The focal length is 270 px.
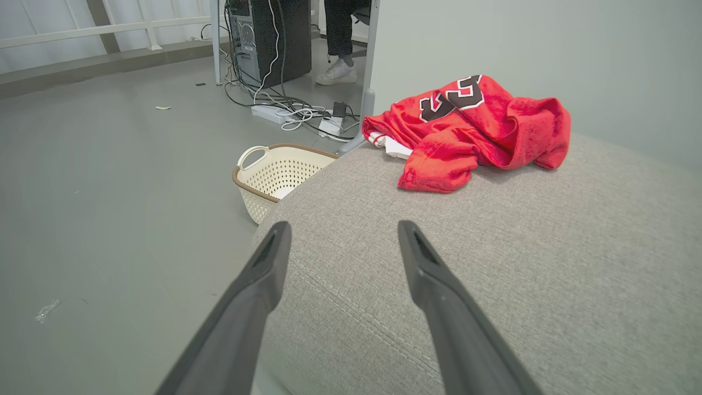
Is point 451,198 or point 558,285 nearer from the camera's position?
point 558,285

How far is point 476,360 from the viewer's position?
0.06 meters

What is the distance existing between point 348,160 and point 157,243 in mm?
583

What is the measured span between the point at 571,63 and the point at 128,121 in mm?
1531

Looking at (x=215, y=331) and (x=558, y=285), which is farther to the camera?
(x=558, y=285)

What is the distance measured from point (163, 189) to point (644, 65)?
1.20 meters

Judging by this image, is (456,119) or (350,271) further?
(456,119)

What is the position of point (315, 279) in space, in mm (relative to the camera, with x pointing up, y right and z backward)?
(-70, -26, -211)

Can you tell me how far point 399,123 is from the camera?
1.096 ft

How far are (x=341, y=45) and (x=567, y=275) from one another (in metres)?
1.51

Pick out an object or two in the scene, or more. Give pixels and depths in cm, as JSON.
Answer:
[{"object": "garment", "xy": [471, 128], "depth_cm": 29.8}]

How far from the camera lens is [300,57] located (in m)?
1.66

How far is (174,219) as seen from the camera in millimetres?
715

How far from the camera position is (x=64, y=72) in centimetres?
130.2

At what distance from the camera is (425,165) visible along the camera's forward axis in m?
0.27

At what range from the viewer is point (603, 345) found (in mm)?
160

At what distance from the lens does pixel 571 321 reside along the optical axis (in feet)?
0.56

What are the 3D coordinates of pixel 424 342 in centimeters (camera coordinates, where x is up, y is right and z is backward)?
(-9.8, 4.9, -17.2)
